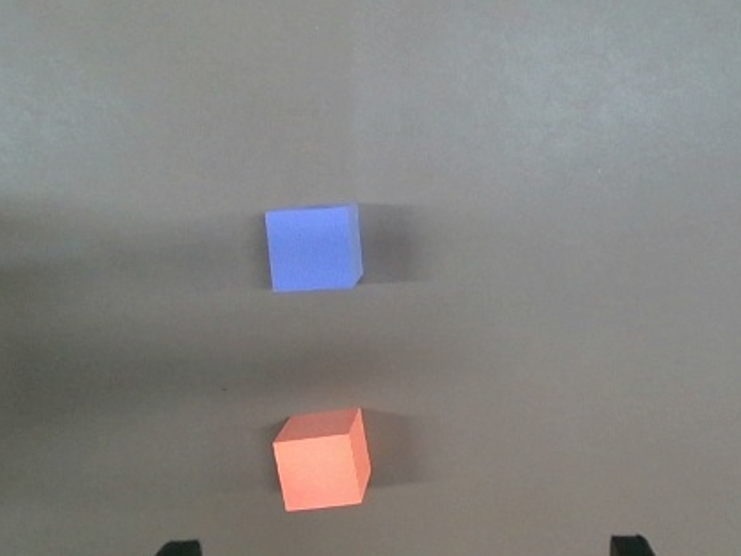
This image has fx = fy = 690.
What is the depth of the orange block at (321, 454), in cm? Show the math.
Physical size ≈ 7.5 cm
Endpoints: (317, 414), (327, 506)
Size in pixels = √((327 − 317)² + (506 − 414)²) = 93 px
Depth = focal length × physical size / size in pixels = 690 × 7.5 / 93 = 55.6 cm
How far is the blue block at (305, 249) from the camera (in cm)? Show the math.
Physical size ≈ 6.6 cm
Endpoints: (269, 252), (360, 245)
Size in pixels = √((360 − 269)² + (252 − 245)²) = 91 px
Depth = focal length × physical size / size in pixels = 690 × 6.6 / 91 = 50.0 cm
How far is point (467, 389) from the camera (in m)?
0.592
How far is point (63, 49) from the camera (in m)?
0.538
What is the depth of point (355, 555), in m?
0.628
